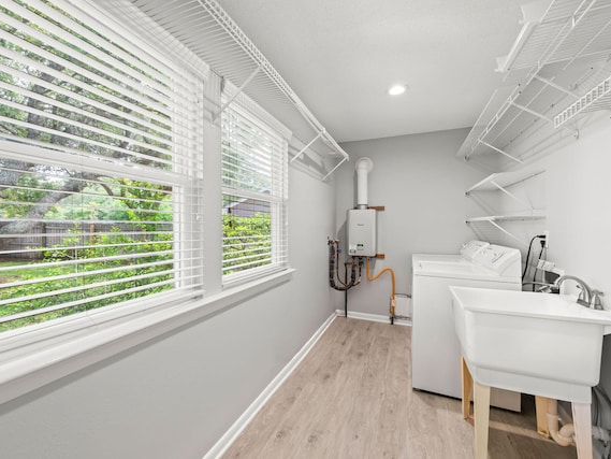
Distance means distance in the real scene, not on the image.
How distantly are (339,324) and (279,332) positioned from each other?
5.32 feet

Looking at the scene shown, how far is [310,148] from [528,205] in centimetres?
207

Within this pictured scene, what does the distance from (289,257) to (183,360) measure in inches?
52.9

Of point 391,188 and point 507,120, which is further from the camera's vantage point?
point 391,188

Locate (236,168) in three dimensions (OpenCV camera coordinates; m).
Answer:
(-0.46, -0.40, 1.82)

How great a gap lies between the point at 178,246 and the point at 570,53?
2.06 meters

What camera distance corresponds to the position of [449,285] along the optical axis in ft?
7.14

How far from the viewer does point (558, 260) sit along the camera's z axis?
79.8 inches

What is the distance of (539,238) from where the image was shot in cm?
232

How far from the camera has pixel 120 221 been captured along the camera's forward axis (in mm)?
1090

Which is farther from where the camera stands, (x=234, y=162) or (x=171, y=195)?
(x=234, y=162)

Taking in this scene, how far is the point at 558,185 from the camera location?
204 centimetres

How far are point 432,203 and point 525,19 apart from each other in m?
2.70

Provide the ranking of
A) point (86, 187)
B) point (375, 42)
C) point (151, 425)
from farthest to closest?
1. point (375, 42)
2. point (151, 425)
3. point (86, 187)

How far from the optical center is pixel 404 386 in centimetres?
233

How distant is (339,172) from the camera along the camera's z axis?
3.98 meters

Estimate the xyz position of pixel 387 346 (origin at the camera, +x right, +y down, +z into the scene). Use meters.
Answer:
(0.87, 1.26, 3.06)

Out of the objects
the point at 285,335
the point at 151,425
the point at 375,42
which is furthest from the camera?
the point at 285,335

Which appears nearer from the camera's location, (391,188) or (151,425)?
(151,425)

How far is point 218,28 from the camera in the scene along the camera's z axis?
3.69ft

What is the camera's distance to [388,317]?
3805 millimetres

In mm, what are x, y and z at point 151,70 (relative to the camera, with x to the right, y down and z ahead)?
(-676, -696, 1193)

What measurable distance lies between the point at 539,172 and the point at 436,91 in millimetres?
1039
